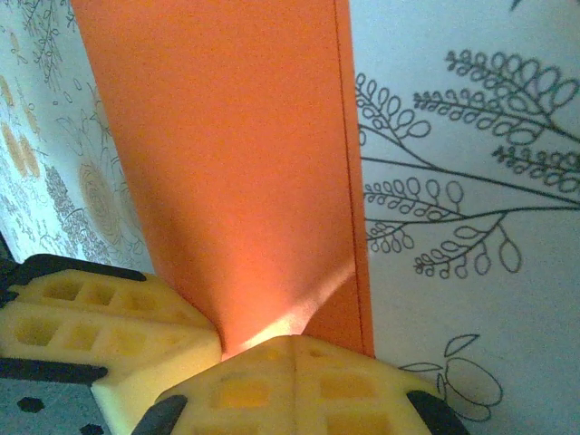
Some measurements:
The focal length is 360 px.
Work out how far the spot at pixel column 51, row 244 is from the camera's viewpoint. I need it in m. Just the number. 0.273
Work out how far the spot at pixel column 279, row 200 is from the camera's viewpoint. I need it in m. Just the number. 0.078
Work out how far the spot at pixel column 466, row 19 is from the camera's viewpoint. I need it in m. Just the number. 0.044
Work out how far the spot at pixel column 257, row 385 is from the camera's viewpoint. I need it in m. Just the number. 0.070
Work out how far the spot at pixel column 240, row 117 is from the camera's viewpoint. I need it in m. Just the number. 0.077
Work out how far the spot at pixel column 84, row 267 is from the camera's viewpoint. I need it in m. Just the number. 0.124
